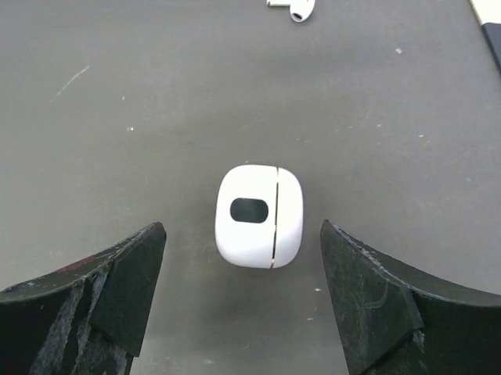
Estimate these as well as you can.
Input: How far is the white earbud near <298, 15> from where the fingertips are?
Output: 15.6 centimetres
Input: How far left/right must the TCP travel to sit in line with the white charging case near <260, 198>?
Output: 0.9 centimetres right
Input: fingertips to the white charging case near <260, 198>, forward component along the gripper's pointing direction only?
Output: 1.4 centimetres
